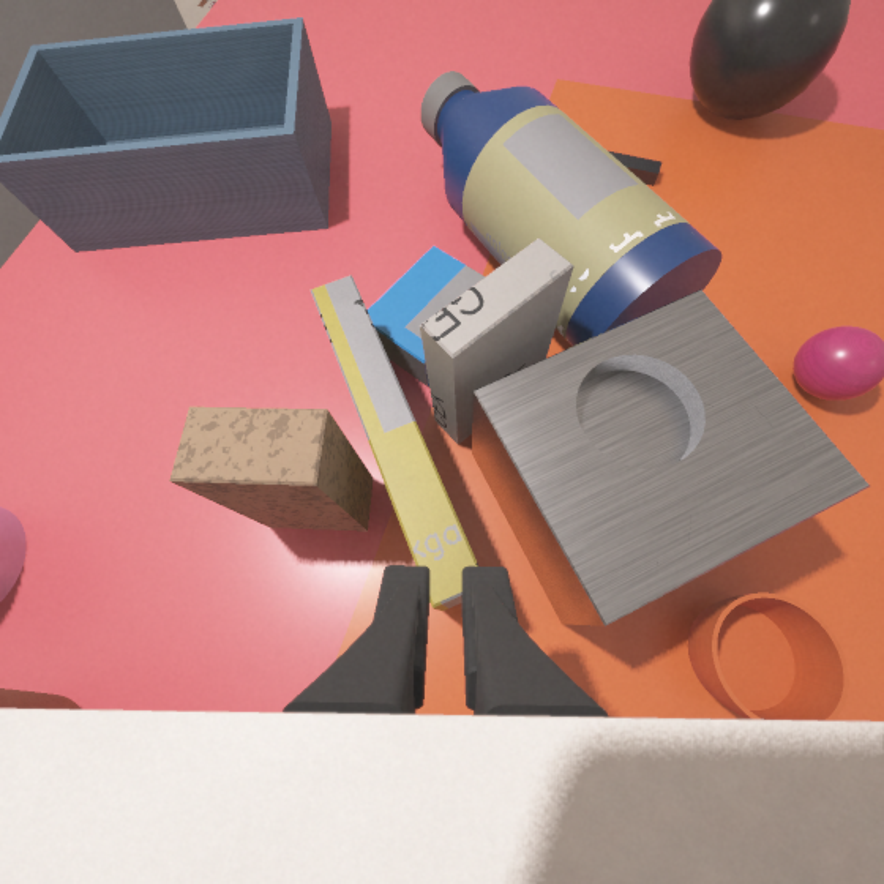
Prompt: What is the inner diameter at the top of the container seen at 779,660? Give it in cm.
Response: About 3.7cm.

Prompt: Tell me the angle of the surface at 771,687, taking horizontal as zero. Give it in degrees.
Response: About 0°.

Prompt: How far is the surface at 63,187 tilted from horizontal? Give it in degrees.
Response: About 90°.

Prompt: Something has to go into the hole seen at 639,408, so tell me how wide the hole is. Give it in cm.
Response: About 3.8cm.

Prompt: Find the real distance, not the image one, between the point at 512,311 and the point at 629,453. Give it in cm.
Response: About 5.7cm.

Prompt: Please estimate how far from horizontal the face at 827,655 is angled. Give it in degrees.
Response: About 88°.

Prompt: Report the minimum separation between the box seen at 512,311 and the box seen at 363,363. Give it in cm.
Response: About 1.1cm.

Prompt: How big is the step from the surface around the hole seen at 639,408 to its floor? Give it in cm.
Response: About 1.0cm.

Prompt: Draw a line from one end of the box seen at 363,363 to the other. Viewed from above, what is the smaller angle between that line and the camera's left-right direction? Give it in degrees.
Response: About 67°.

